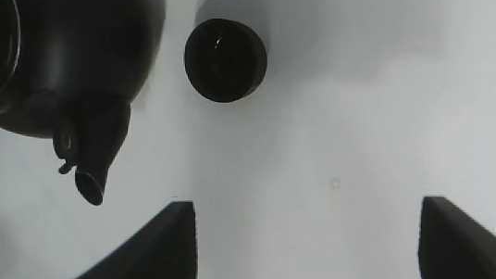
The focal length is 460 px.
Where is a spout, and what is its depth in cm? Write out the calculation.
Pixel: (93, 165)
Edge pixels: (56, 131), (116, 154)
Span in the image = √((116 − 56)² + (154 − 131)²) = 64 px
Real span ≈ 3.2 cm
Depth = focal length × real span ÷ span in the image = 460 × 3.2 ÷ 64 = 23.0 cm
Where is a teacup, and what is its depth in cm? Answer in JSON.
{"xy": [224, 61], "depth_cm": 29.6}
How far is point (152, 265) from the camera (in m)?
0.09
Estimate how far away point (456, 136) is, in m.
0.26
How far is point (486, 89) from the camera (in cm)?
25.6
